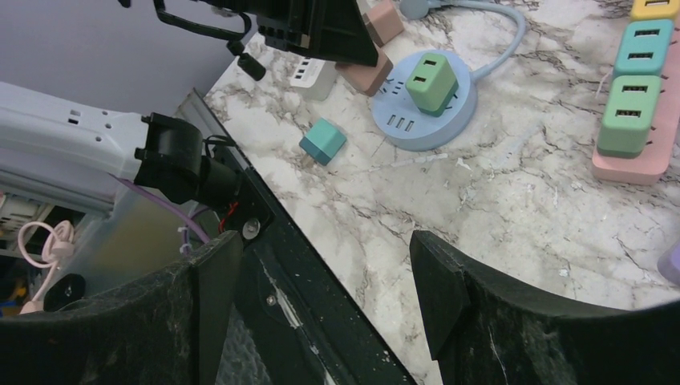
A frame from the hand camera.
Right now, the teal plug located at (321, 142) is 28 cm from the gripper tips.
